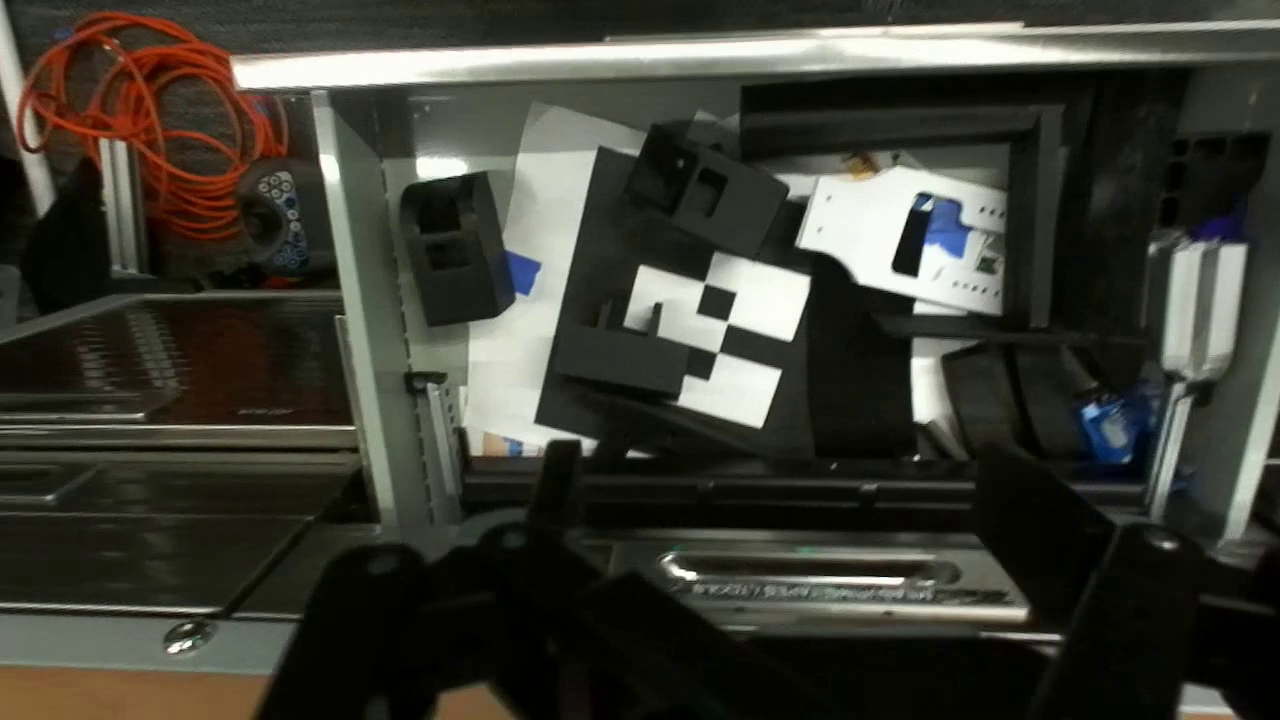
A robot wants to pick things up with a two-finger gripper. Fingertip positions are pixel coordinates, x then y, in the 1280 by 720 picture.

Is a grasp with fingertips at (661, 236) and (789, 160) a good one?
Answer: Yes

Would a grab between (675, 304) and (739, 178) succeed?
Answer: No

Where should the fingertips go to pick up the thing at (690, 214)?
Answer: [[677, 243], [726, 131]]

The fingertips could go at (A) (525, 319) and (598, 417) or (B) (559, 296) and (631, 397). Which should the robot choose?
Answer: B

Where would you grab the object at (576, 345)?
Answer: [[605, 397], [653, 291]]

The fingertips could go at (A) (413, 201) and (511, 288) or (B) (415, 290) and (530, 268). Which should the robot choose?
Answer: B

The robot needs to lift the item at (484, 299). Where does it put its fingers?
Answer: [[405, 259], [522, 230]]

